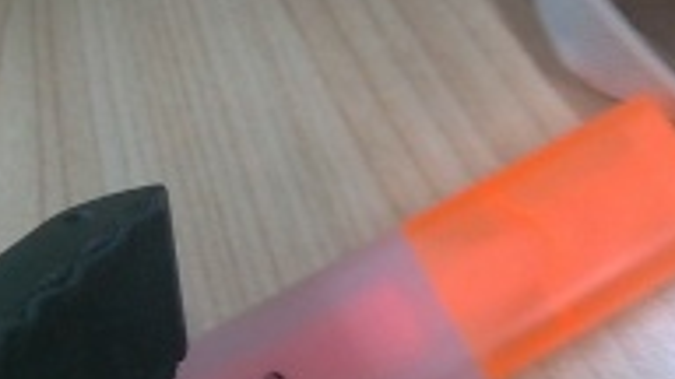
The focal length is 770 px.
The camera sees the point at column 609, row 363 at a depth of 10.3 cm.
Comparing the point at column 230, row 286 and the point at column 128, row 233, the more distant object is the point at column 230, row 286.
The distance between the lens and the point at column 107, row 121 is 14.2 cm.
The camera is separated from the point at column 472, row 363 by 9.6 cm.
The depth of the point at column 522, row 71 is 12.6 cm.
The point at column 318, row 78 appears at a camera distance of 13.5 cm.
